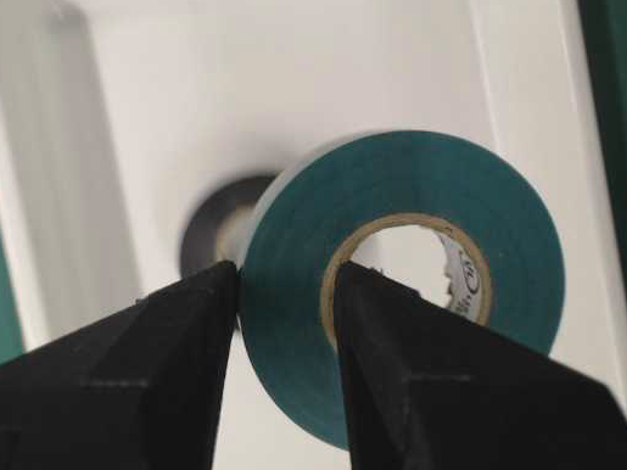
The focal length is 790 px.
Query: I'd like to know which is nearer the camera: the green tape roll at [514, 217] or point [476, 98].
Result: The green tape roll at [514, 217]
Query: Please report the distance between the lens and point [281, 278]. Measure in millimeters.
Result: 150 mm
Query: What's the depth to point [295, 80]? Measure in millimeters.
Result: 327 mm
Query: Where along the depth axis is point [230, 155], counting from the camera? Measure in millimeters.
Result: 323 mm
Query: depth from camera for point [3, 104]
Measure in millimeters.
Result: 272 mm
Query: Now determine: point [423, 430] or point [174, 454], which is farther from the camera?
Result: Point [174, 454]
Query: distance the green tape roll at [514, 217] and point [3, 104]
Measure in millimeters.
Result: 192 mm
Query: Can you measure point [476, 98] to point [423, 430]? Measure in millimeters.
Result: 279 mm
